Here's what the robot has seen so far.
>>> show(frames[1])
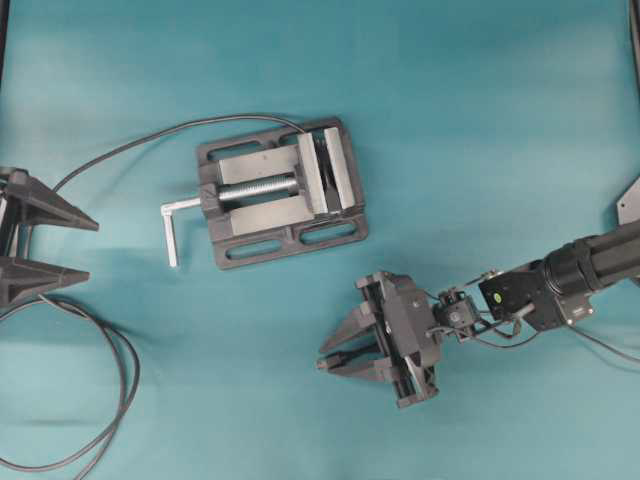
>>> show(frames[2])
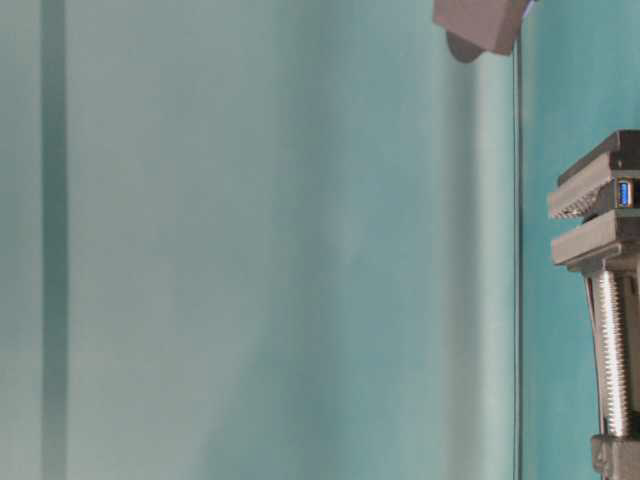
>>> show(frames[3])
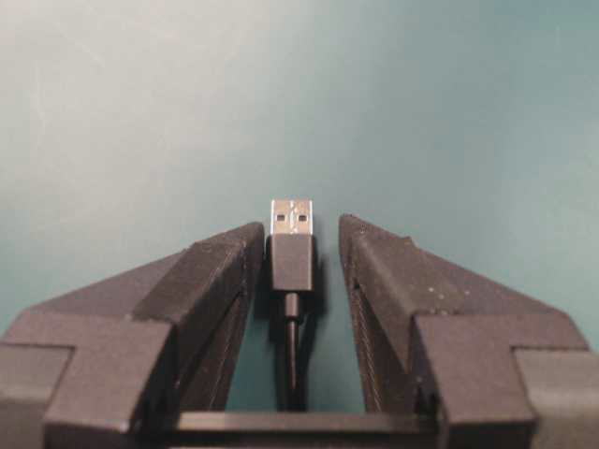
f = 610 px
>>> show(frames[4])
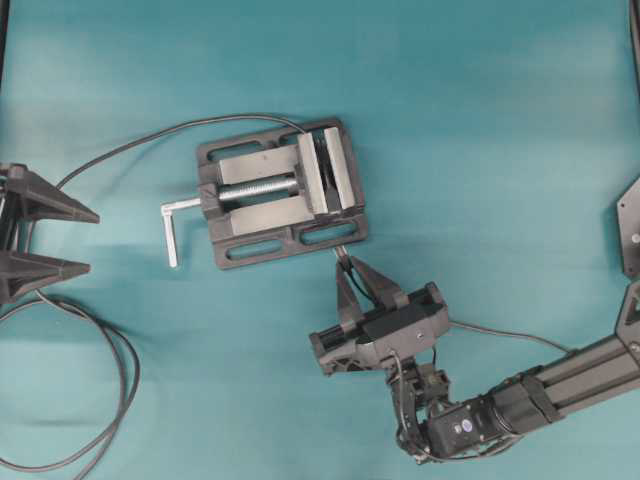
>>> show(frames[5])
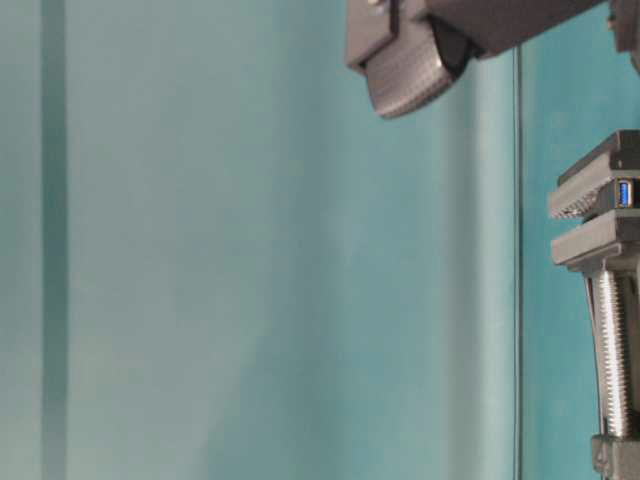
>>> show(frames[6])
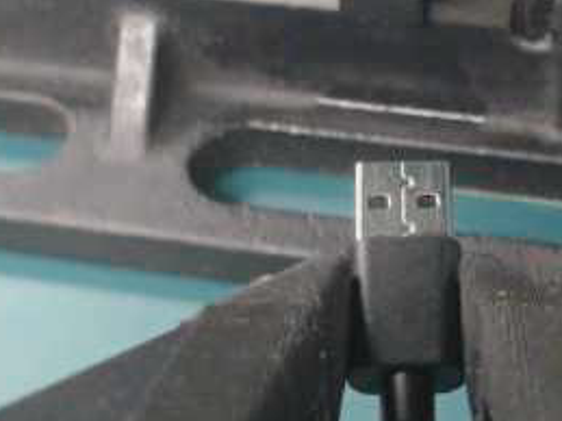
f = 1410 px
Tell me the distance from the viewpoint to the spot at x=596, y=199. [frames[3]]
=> 15.9 centimetres
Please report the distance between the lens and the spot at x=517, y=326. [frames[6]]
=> 12.1 centimetres
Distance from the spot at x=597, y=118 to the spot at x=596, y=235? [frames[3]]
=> 3.4 centimetres
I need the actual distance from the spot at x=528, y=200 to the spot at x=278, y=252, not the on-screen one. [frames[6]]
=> 5.2 centimetres
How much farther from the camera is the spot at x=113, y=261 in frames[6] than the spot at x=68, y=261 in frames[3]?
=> 11.2 centimetres
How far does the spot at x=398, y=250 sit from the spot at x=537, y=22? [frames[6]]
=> 10.2 centimetres
